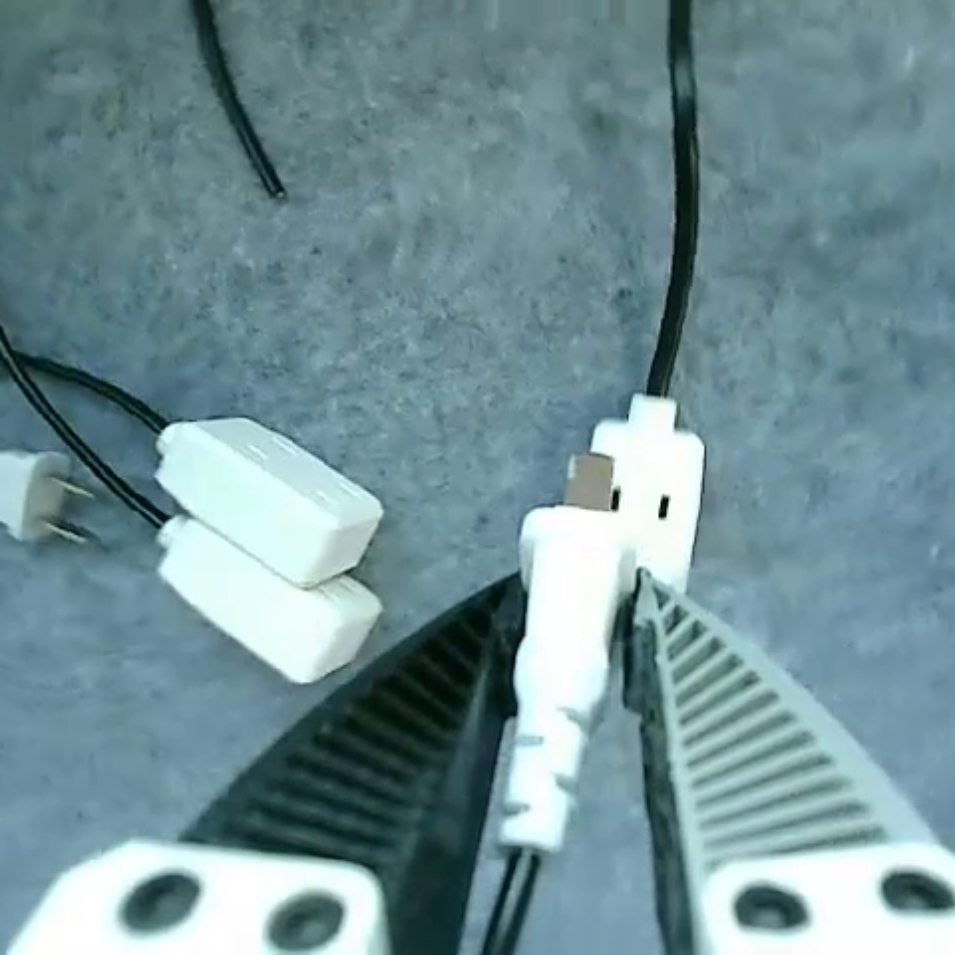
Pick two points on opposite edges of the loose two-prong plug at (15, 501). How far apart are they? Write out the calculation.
Real size ≈ 2.3 cm
Opposite edges: (12, 536), (21, 450)
Apparent size = √((21 − 12)² + (536 − 450)²) = 86 px
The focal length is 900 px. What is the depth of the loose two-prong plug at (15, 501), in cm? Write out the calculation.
Depth = focal length × real size ÷ apparent size = 900 × 2.3 ÷ 86 = 24.1 cm
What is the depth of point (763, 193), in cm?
22.5
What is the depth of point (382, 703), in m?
0.10
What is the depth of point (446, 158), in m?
0.23
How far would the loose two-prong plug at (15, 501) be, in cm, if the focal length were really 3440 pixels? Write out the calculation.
Depth = focal length × real size ÷ apparent size = 3440 × 2.3 ÷ 86 = 92.0 cm
